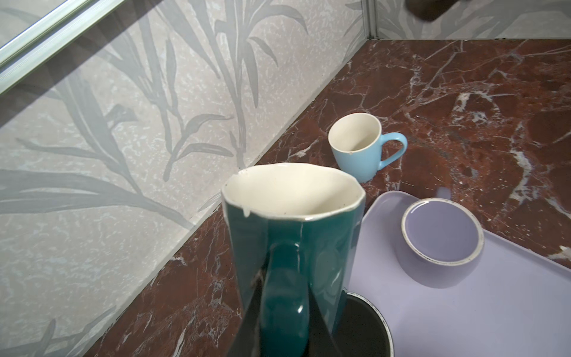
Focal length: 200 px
Operator: Let me know the depth of the spot at (481,244). I need it in metres. Just the number.
Robot: 0.203
Operator: Let me know the depth of the spot at (224,73). I need it in metres. Just the number.
Robot: 0.457
Operator: Let me know the depth of the spot at (318,195). I need it in metres. Just the number.
Robot: 0.151
Operator: Let me know the depth of the spot at (60,34). I need it in metres. Just the number.
Robot: 0.269
Operator: Let me know the depth of the spot at (135,162). I need it in metres. Just the number.
Robot: 0.412
Operator: Let me know the depth of the spot at (332,101). I need it in metres. Just the number.
Robot: 0.559
Operator: Let me know the depth of the spot at (393,74). I need it in metres. Just the number.
Robot: 0.515
